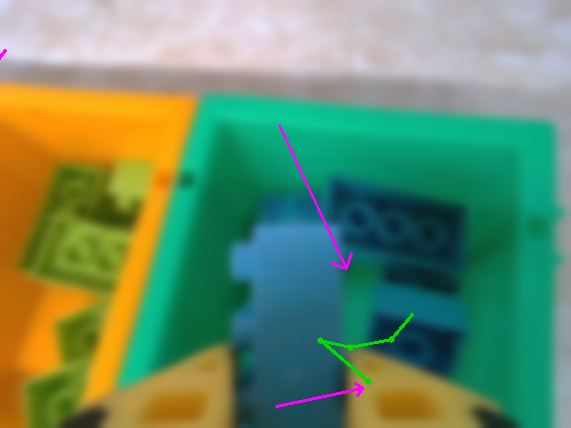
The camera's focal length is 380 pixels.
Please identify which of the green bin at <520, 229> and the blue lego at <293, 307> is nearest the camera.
blue lego

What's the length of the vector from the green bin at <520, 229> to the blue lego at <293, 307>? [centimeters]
7.3

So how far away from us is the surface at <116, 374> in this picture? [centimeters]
11.7

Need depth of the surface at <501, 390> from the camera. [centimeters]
10.3

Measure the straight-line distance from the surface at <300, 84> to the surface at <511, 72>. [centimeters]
11.8

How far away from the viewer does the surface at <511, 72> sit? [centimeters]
20.8

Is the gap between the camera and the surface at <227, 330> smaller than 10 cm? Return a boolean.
false

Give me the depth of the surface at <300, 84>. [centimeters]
23.2

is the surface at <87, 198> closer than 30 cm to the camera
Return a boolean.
true

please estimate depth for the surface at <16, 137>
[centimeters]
18.3

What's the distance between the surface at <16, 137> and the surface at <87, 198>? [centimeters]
4.3

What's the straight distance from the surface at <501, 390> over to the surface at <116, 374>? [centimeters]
11.4

